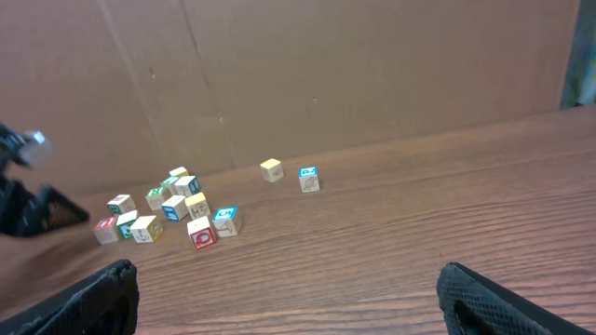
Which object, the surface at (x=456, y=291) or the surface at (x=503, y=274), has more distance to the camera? surface at (x=503, y=274)
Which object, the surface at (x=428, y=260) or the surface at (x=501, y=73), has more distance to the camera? surface at (x=501, y=73)
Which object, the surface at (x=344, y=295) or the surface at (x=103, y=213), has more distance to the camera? surface at (x=103, y=213)
